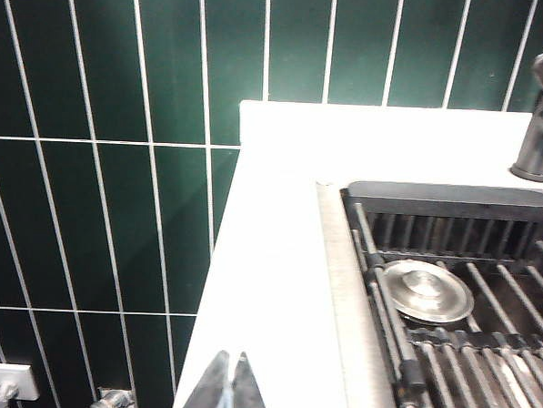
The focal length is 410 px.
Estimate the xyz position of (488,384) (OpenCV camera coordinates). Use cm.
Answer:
(15.9, 13.2, 30.3)

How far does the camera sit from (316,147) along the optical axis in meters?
0.548

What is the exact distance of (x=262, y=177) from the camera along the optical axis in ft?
1.515

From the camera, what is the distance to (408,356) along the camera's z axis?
24.2 cm

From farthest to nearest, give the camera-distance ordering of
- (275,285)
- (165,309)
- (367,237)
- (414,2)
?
(165,309) > (414,2) > (367,237) > (275,285)

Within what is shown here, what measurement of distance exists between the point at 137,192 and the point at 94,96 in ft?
0.462

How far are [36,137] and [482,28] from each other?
0.583 m

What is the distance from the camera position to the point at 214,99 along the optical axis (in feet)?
1.743

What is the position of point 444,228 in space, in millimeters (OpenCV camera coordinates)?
(178, 25, 427)

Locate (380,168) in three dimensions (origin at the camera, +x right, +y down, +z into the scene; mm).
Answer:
(132, -44, 498)

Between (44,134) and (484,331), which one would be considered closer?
(484,331)

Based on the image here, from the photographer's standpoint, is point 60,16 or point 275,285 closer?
point 275,285

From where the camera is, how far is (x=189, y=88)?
52.6 cm

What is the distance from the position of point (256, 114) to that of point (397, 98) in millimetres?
183

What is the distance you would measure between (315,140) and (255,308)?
326 mm

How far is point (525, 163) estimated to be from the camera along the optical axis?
47.8 cm

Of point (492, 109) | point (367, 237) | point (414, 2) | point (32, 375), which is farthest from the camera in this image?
point (32, 375)

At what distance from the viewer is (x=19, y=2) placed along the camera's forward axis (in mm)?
487

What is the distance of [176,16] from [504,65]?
0.400 metres

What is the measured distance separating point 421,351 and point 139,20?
46.3 centimetres

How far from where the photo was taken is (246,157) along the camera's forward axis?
513 mm

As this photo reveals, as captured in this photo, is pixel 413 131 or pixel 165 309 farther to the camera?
pixel 165 309

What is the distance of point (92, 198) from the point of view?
1.965 ft
